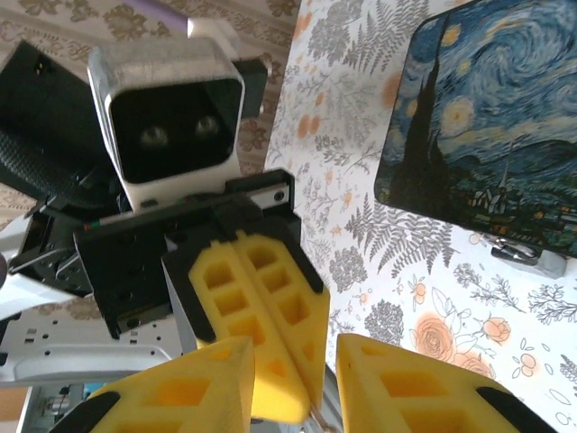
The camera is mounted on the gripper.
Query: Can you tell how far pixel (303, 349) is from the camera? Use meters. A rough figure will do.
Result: 0.12 m.
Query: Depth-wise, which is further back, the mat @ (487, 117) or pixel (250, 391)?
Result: The mat @ (487, 117).
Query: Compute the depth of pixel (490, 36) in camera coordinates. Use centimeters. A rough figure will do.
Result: 19 cm.
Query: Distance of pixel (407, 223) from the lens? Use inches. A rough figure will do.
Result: 13 in.
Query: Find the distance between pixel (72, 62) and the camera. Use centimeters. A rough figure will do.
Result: 61 cm.
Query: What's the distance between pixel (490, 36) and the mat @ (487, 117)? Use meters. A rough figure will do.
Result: 0.05 m.
